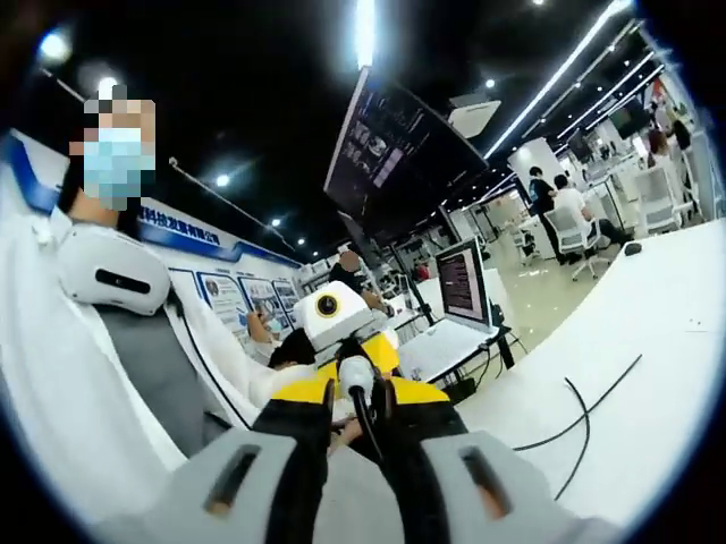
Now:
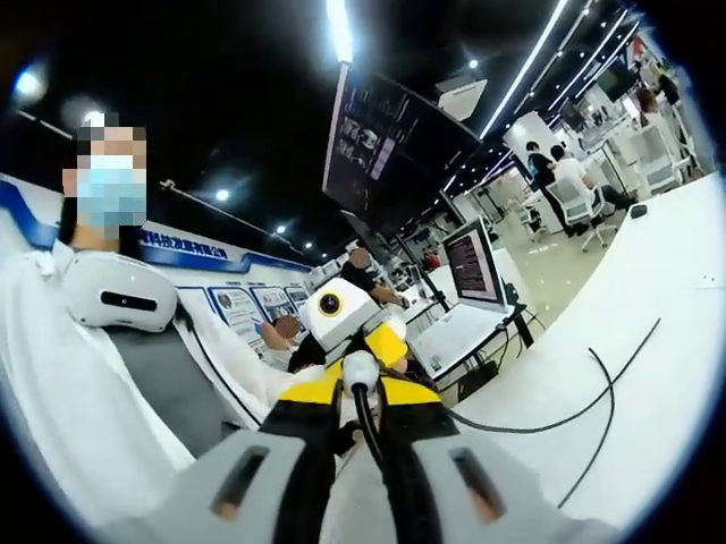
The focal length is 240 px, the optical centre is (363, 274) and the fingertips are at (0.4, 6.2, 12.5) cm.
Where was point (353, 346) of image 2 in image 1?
[347, 350]
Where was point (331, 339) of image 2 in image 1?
[323, 340]
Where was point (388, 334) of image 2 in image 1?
[384, 344]
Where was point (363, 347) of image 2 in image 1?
[360, 352]
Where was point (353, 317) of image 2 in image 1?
[348, 322]
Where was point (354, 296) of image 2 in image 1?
[352, 301]
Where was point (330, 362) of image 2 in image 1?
[321, 362]
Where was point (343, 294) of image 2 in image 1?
[341, 297]
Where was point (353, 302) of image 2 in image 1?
[350, 306]
